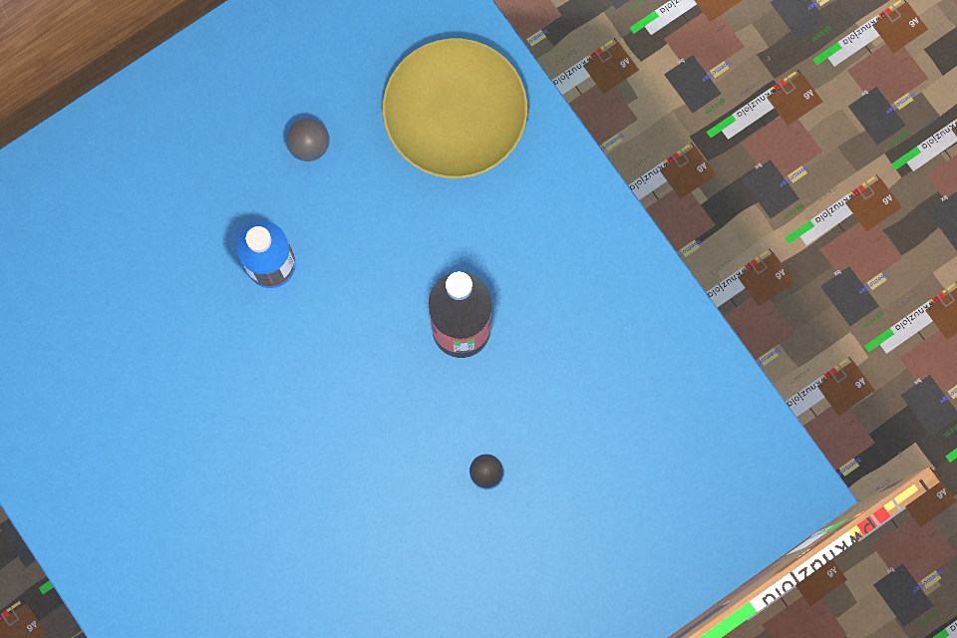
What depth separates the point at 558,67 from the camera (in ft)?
11.385

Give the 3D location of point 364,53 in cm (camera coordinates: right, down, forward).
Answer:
(-15.1, -35.2, 270.9)

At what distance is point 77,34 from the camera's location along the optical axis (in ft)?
8.885

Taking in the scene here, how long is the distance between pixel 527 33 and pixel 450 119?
83.1 centimetres

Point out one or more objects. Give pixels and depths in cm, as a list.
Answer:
- ball (485,471): 257.0 cm
- bottle (461,314): 242.0 cm

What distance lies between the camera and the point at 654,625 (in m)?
2.578

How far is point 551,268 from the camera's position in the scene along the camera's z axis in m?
2.658

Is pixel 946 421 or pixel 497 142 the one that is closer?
pixel 497 142

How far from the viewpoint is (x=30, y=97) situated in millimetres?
2797

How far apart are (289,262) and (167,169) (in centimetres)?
22.5

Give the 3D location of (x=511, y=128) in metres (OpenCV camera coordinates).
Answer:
(0.044, -0.249, 2.669)

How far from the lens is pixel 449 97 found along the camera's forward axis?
8.839 feet

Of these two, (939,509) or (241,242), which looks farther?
(939,509)

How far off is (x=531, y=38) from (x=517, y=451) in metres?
1.078

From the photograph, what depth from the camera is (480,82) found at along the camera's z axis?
8.840ft

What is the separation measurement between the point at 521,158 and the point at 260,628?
694 millimetres

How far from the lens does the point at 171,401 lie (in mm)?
2628
